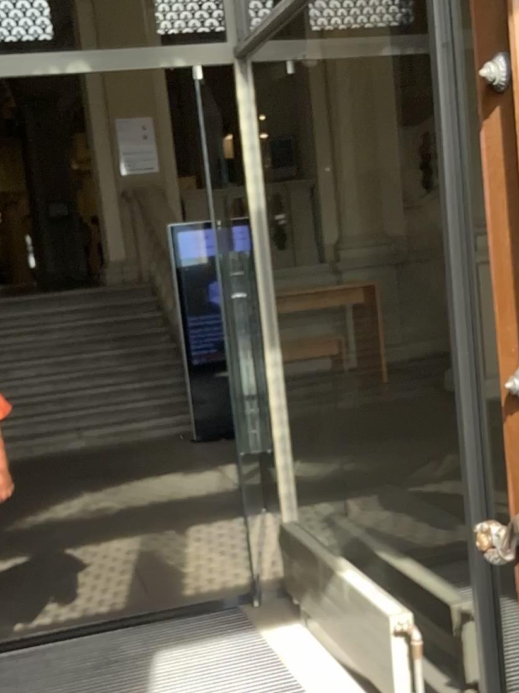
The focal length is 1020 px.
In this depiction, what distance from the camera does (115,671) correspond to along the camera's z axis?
3.80 m

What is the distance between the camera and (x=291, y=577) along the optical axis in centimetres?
462

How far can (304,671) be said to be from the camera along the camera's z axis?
3543 millimetres

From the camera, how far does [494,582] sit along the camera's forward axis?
2.66 metres

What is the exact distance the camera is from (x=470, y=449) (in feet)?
7.71

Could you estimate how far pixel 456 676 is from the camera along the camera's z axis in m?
3.21

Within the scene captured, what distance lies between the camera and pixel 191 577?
4.75 m

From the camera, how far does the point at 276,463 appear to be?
4.45m
